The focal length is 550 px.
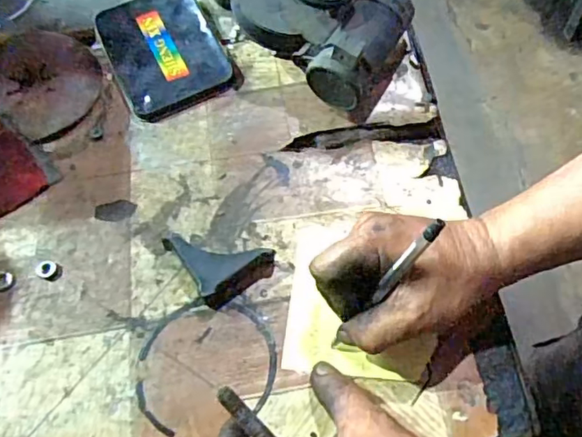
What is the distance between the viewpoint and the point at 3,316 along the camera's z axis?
41.6 centimetres

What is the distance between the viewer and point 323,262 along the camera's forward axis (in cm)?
34.5

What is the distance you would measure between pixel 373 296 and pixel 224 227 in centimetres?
13.8

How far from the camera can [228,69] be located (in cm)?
49.3

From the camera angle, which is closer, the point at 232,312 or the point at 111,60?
the point at 232,312

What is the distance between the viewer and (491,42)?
5.229 feet

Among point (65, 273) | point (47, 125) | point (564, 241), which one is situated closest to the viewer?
point (564, 241)

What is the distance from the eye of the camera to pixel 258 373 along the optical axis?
1.269 ft

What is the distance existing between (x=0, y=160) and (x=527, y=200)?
0.410 metres

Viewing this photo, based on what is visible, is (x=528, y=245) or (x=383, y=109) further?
(x=383, y=109)

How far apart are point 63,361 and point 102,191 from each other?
12.9cm

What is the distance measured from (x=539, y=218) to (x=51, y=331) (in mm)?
340

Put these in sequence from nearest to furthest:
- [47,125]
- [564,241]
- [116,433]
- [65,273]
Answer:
[564,241] → [116,433] → [65,273] → [47,125]

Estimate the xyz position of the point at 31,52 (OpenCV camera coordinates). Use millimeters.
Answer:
(-231, -151, 505)

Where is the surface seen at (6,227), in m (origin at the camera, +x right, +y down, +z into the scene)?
(-0.214, 0.004, 0.446)

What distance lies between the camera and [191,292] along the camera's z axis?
0.412m

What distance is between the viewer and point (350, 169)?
1.483 feet

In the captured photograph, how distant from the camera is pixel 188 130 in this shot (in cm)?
47.6

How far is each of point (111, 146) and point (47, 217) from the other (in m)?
0.074

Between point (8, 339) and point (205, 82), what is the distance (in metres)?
0.246

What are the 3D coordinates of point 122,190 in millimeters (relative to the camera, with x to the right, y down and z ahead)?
(-132, -24, 453)

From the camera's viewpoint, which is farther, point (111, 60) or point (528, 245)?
point (111, 60)

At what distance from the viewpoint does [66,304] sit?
1.369 ft
